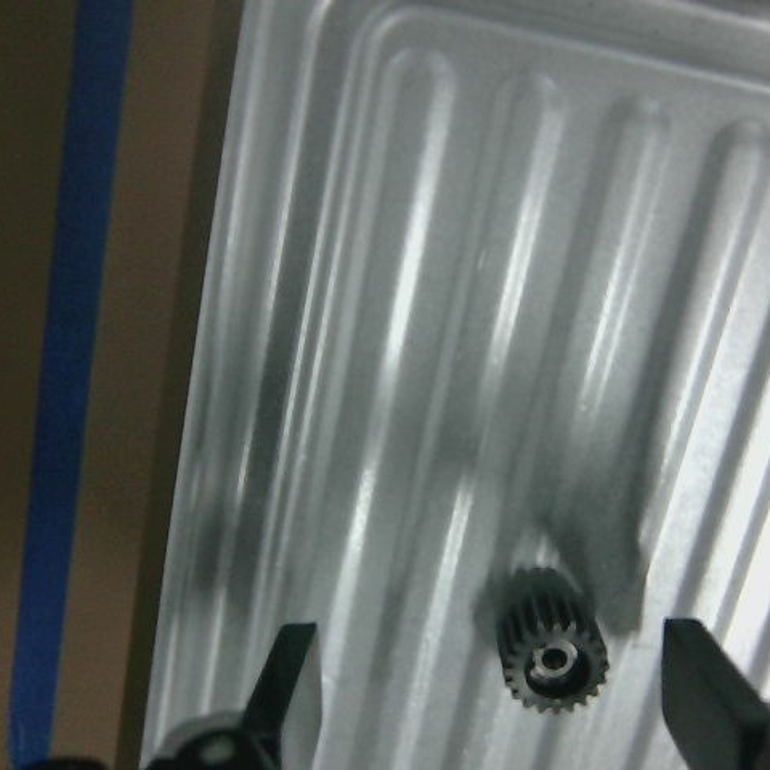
In reality, the small black gear is 0.8 inches wide.
From the viewpoint of this photo, the small black gear is 6.0 inches away.
The direct distance between the ribbed metal tray @ 575,281 and the small black gear @ 552,650 works out to 2.9 inches.
